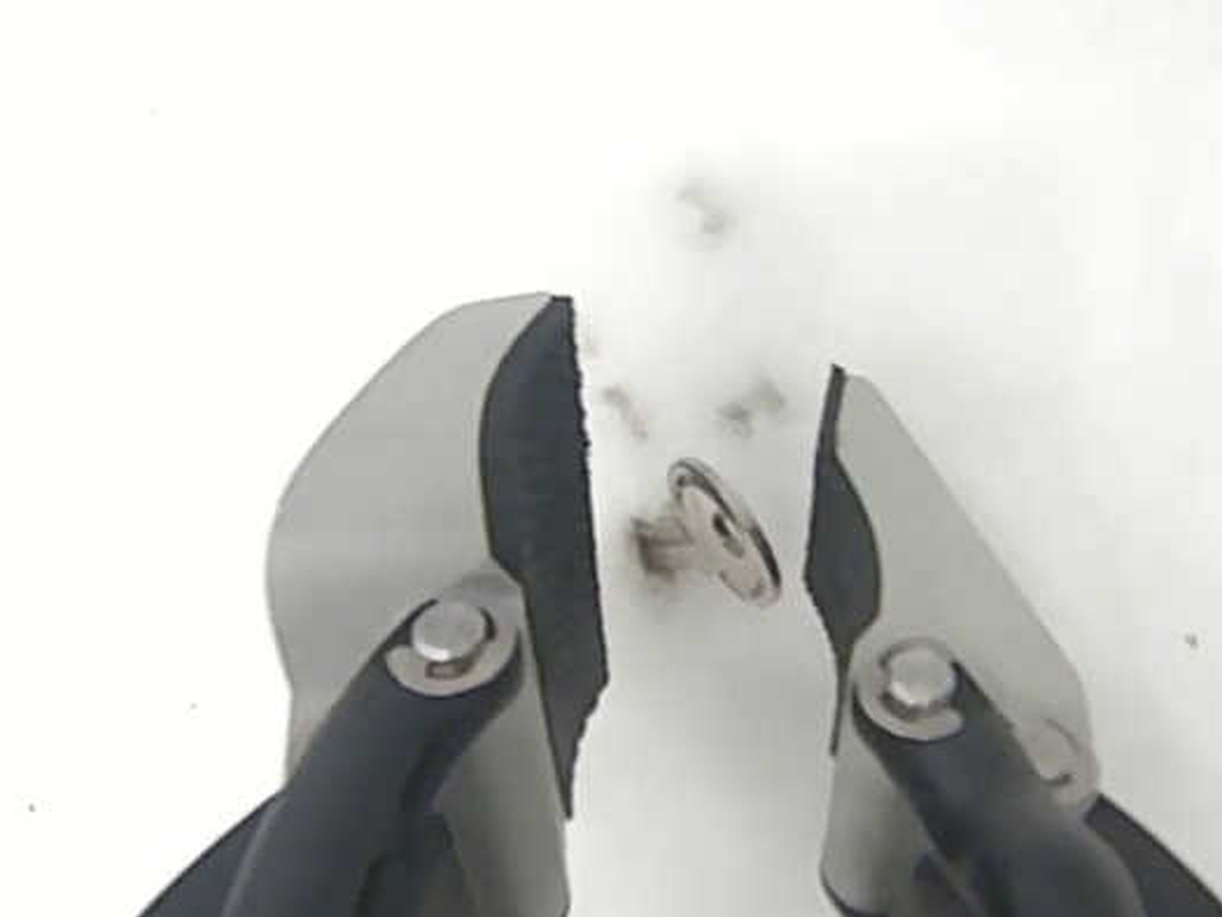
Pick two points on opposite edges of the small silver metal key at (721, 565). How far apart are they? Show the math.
Actual span: about 1.9 cm
Edges: (658, 502), (762, 606)
Span in pixels = sqrt((762 - 658)^2 + (606 - 502)^2) = 147 px
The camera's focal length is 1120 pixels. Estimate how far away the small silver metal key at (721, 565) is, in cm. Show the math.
Distance from the camera = focal length * actual span / span in pixels = 1120 * 1.9 / 147 = 14.5 cm
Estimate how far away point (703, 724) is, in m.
0.147
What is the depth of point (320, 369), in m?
0.165
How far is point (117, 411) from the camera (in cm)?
17.7
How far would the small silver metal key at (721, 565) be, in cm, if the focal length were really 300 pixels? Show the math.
Distance from the camera = focal length * actual span / span in pixels = 300 * 1.9 / 147 = 3.9 cm
